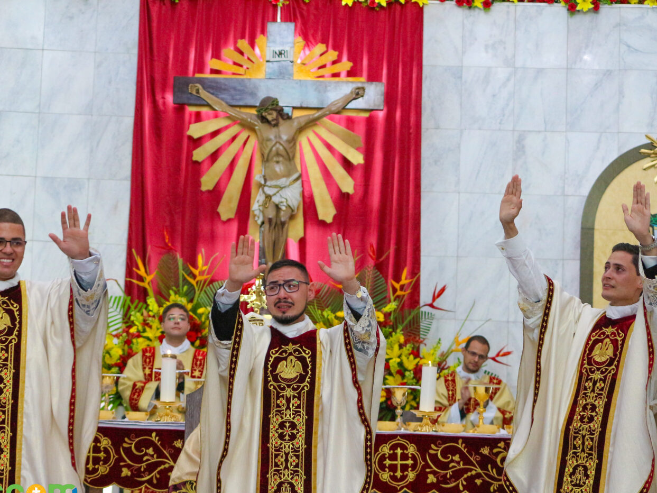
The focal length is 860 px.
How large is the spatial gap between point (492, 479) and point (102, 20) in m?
6.33

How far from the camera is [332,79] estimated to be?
27.8ft

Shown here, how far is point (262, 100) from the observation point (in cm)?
815

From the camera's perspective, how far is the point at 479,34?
892 centimetres

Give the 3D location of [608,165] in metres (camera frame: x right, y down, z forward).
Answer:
(2.84, -0.82, 8.70)

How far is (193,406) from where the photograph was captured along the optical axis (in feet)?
14.7

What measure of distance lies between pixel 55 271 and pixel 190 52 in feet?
8.49

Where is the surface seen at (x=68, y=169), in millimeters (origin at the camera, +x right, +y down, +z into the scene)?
(-2631, -785, 8757)

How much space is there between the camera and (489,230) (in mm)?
8812

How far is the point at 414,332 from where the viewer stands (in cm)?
772

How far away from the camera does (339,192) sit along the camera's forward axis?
28.6 feet

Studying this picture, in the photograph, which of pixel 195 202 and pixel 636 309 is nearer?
pixel 636 309

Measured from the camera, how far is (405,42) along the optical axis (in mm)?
8738

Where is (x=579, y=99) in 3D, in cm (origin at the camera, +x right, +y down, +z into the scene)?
(259, -151, 884)

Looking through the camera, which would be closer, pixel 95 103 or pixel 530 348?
pixel 530 348

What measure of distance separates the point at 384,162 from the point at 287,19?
1.79 meters

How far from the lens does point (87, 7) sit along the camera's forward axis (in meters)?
8.87

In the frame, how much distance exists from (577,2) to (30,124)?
225 inches

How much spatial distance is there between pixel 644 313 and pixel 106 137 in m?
6.09

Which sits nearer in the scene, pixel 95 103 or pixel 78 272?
pixel 78 272

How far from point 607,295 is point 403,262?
4.06 m
